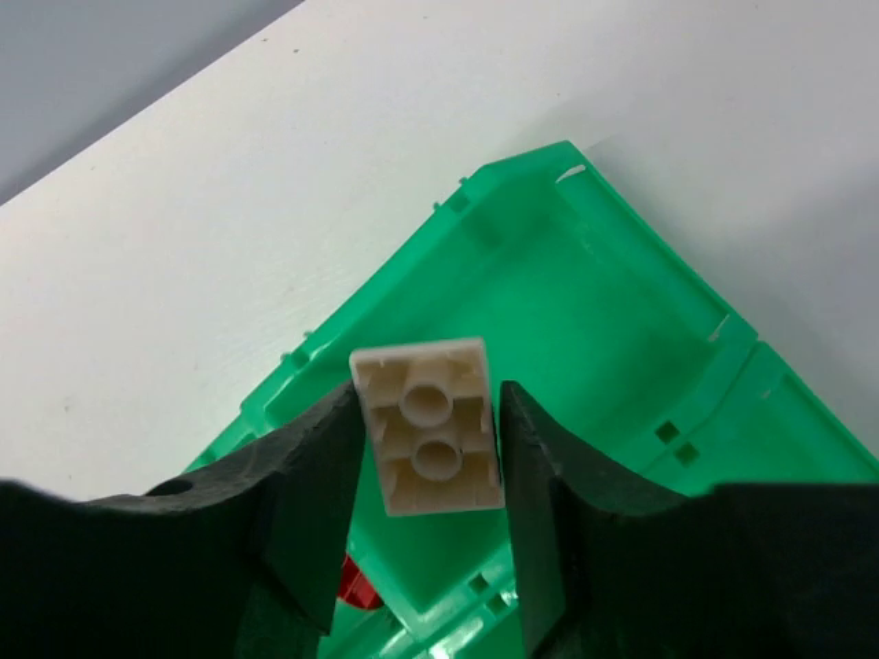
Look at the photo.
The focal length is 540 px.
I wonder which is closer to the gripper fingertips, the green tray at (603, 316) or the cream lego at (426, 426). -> cream lego
